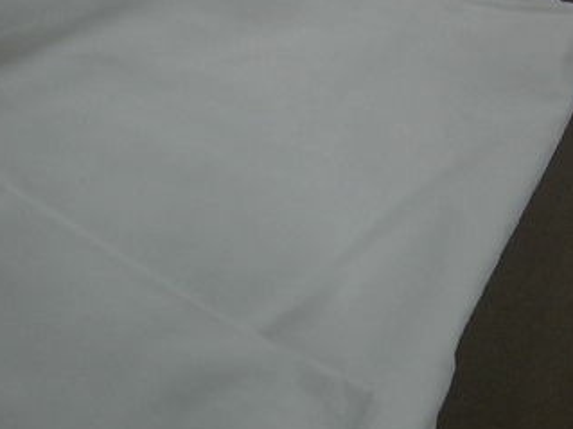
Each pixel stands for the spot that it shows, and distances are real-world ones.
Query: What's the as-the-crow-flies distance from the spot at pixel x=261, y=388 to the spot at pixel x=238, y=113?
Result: About 9 centimetres.
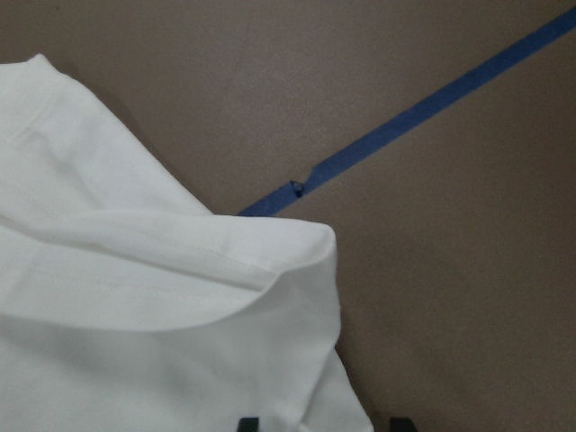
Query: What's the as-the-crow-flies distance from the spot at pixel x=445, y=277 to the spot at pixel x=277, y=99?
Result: About 12 centimetres.
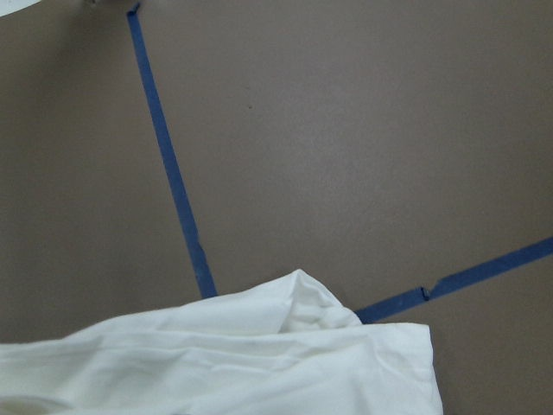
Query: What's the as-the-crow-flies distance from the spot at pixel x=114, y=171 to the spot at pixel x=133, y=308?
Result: About 11 centimetres.
